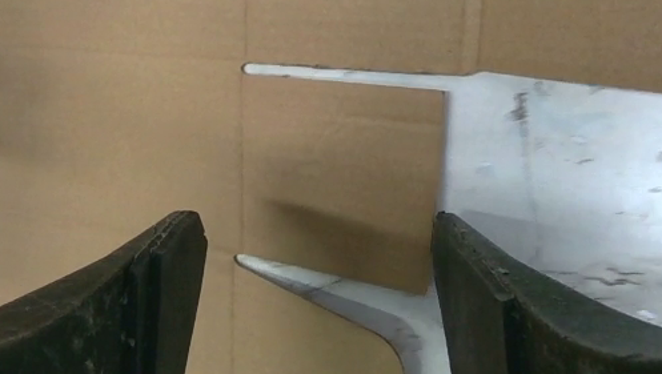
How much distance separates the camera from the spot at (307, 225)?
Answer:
Around 16.9 cm.
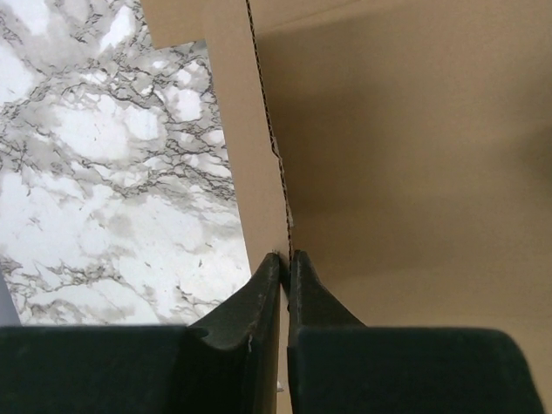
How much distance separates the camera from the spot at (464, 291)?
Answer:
Around 20.8 cm.
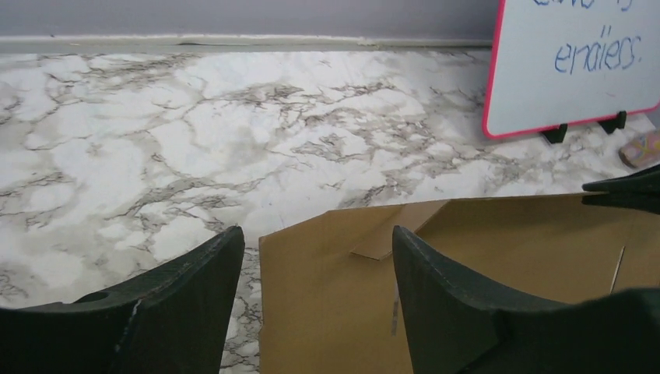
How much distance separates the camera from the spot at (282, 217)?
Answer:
Around 36.7 cm.
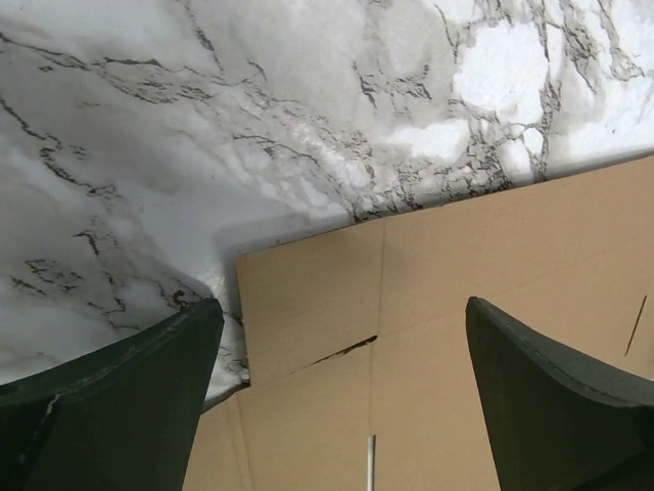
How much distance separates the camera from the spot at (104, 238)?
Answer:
Around 13.1 cm.
